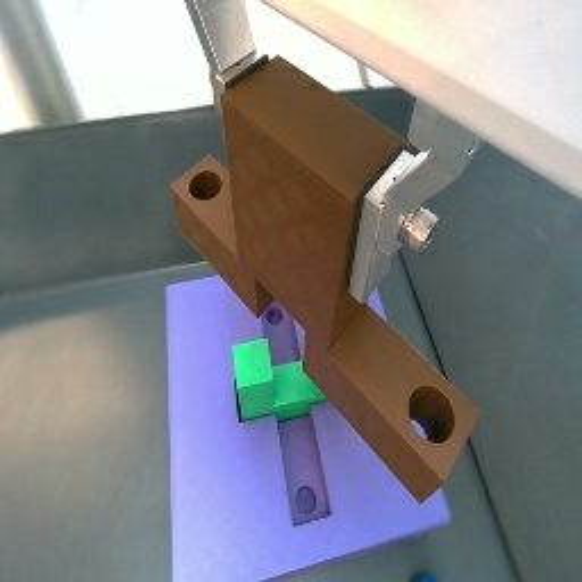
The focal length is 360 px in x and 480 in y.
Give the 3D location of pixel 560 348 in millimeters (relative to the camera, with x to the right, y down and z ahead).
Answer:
(260, 41, 331)

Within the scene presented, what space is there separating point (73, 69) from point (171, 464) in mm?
351

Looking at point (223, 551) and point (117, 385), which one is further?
point (117, 385)

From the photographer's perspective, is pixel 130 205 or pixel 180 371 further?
pixel 130 205

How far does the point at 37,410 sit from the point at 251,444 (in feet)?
0.807

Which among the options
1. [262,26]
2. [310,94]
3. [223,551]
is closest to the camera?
[310,94]

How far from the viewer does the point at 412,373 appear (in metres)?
0.158

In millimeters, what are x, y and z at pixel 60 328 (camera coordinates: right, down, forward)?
(-271, 34, 425)

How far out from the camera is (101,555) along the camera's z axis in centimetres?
32.4

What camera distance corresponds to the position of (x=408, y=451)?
0.482 ft

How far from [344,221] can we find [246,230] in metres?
0.063

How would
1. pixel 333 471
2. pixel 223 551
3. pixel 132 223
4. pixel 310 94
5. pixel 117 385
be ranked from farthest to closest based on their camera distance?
pixel 132 223 > pixel 117 385 > pixel 333 471 > pixel 223 551 > pixel 310 94

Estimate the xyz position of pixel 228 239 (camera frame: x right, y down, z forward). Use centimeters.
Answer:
(-3.0, -2.0, 19.0)

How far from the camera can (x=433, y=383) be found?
6.12 inches

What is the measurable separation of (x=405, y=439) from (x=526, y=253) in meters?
0.311

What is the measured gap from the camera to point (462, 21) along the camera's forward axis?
0.208 ft

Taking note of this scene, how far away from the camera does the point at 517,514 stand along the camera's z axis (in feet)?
1.087

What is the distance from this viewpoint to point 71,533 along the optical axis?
13.04 inches

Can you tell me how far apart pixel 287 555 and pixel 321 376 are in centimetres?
16.6

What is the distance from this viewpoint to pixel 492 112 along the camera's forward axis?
0.064 meters

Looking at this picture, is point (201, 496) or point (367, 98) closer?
point (201, 496)

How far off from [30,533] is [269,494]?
231 mm

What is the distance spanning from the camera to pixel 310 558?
282mm
